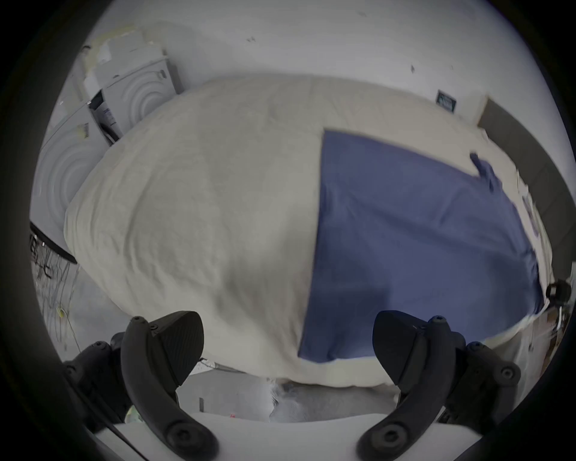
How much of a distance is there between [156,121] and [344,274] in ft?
2.528

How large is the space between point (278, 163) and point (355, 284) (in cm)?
19.9

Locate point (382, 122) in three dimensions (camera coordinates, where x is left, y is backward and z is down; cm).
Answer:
(-25.0, -34.7, -28.7)

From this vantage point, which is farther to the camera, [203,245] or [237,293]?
[203,245]

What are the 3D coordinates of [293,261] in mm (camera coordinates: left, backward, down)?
(-5, -173, 31)

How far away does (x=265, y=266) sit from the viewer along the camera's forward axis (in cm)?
17.0

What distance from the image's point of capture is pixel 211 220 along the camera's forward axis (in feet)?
0.647

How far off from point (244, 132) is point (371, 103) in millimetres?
471

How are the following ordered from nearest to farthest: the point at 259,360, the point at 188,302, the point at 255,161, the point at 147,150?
the point at 259,360 < the point at 188,302 < the point at 255,161 < the point at 147,150

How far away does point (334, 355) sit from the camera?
0.126 meters

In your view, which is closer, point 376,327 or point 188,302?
point 376,327

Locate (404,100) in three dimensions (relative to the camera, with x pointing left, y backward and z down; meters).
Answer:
(-0.605, -0.573, -0.681)

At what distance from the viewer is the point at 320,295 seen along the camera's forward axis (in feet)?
0.508

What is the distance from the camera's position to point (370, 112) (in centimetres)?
38.0

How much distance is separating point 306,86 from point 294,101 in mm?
251

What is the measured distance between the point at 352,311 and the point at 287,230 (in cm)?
10.9

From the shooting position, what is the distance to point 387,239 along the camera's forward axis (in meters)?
0.182

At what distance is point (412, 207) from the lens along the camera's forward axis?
21.0 centimetres

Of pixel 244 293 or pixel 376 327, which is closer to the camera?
pixel 376 327

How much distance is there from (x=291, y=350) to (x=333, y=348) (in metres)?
0.039

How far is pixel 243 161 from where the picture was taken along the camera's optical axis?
0.826 ft

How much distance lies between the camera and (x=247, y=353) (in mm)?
129

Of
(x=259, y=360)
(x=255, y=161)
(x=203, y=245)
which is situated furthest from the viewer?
(x=255, y=161)
